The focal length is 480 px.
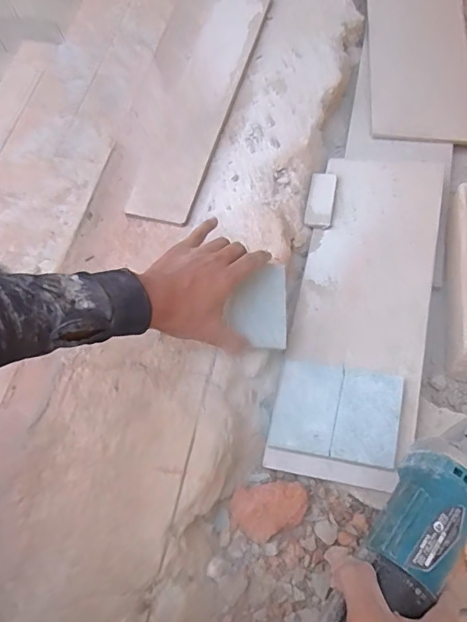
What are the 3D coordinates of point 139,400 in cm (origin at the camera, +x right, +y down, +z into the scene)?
(-10.1, 9.8, 52.4)

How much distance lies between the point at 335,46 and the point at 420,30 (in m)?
0.162

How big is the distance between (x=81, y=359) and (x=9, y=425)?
99 millimetres

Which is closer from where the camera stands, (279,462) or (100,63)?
(279,462)

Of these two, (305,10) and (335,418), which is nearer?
(335,418)

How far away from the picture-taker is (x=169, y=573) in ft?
1.480

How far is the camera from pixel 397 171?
64.2cm

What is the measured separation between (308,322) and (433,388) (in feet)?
0.555

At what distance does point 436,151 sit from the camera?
0.655 metres

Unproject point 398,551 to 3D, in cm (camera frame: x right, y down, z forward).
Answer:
(11.4, 16.6, 31.6)

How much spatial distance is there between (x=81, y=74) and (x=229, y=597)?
3.136ft

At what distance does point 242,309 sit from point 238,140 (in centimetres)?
26.2

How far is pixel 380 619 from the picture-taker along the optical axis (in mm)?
280

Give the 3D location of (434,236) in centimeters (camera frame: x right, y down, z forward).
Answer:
(25.1, -9.2, 58.8)

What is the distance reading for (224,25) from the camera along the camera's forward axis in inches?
29.22

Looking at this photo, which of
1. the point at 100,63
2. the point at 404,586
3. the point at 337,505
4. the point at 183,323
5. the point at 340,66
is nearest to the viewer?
the point at 404,586

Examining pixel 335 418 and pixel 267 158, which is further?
pixel 267 158

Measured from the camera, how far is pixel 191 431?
19.69 inches

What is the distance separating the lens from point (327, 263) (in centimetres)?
60.5

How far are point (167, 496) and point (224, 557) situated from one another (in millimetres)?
93

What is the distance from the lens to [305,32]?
73.1cm

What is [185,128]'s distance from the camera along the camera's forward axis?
0.668m

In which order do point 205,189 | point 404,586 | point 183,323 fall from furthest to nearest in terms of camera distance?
point 205,189 → point 183,323 → point 404,586
